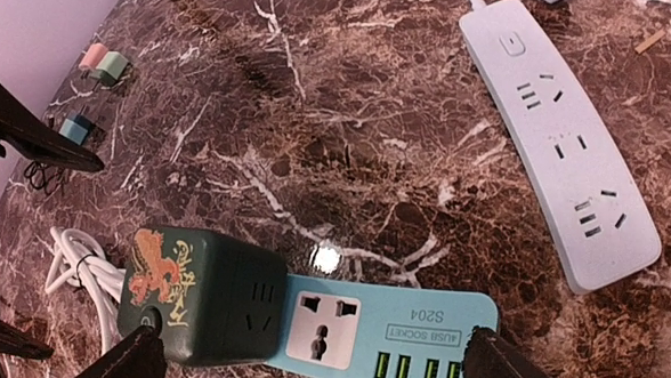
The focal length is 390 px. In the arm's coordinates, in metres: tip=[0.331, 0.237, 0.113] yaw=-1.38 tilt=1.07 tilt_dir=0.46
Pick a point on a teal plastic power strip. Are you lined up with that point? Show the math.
Teal plastic power strip: pixel (412, 331)
Where the gripper would land if lowered vertically: (394, 358)
Error right in the image: about 0.009 m
Error up in the image: about 0.011 m
Image right, in the arm's axes = (cos(yaw), sin(yaw)) = (cos(-1.38), sin(-1.38)) = (0.190, -0.982)
Image up, in the arm's axes = (-sin(yaw), cos(yaw)) = (0.982, 0.190)
Move = error right * image right + error up * image up = 0.009 * (0.190, -0.982) + 0.011 * (0.982, 0.190) = (0.013, -0.007) m
Goal = tip + move = (0.331, 0.237) + (0.013, -0.007) = (0.344, 0.230) m
Distance to move = sqrt(0.013^2 + (-0.007)^2) = 0.015 m
Lined up (within 0.02 m)? 0.015 < 0.02, so yes
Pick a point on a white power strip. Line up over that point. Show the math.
White power strip: pixel (592, 204)
Where the gripper would land if lowered vertically: (394, 358)
Error right in the image: about 0.097 m
Error up in the image: about 0.049 m
Image right, in the arm's axes = (cos(yaw), sin(yaw)) = (cos(-1.38), sin(-1.38)) = (0.190, -0.982)
Image up, in the arm's axes = (-sin(yaw), cos(yaw)) = (0.982, 0.190)
Move = error right * image right + error up * image up = 0.097 * (0.190, -0.982) + 0.049 * (0.982, 0.190) = (0.067, -0.086) m
Goal = tip + move = (0.331, 0.237) + (0.067, -0.086) = (0.398, 0.151) m
Distance to move = sqrt(0.067^2 + (-0.086)^2) = 0.109 m
Lined up already (within 0.02 m)? 0.109 >= 0.02, so no
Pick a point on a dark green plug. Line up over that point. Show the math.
Dark green plug: pixel (207, 288)
Where the gripper would land if lowered vertically: (394, 358)
Error right in the image: about -0.054 m
Error up in the image: about 0.026 m
Image right, in the arm's axes = (cos(yaw), sin(yaw)) = (cos(-1.38), sin(-1.38)) = (0.190, -0.982)
Image up, in the arm's axes = (-sin(yaw), cos(yaw)) = (0.982, 0.190)
Move = error right * image right + error up * image up = -0.054 * (0.190, -0.982) + 0.026 * (0.982, 0.190) = (0.015, 0.058) m
Goal = tip + move = (0.331, 0.237) + (0.015, 0.058) = (0.346, 0.295) m
Distance to move = sqrt(0.015^2 + 0.058^2) = 0.060 m
Lined up already (within 0.02 m)? 0.060 >= 0.02, so no
